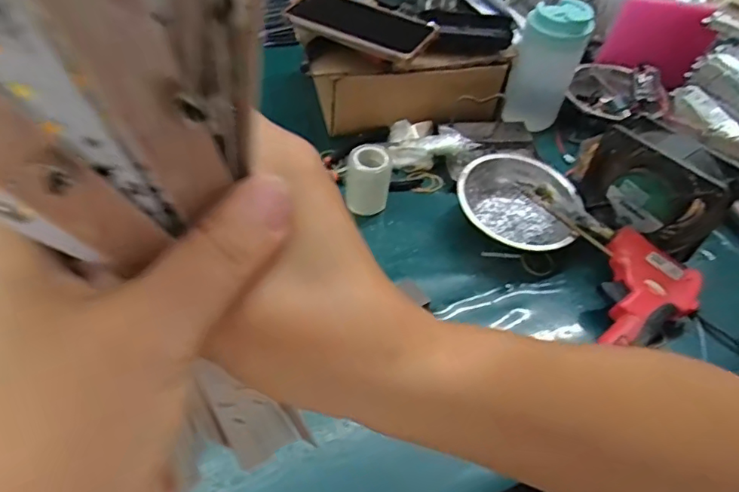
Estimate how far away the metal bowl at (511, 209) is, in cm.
56.1
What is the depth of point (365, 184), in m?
0.555
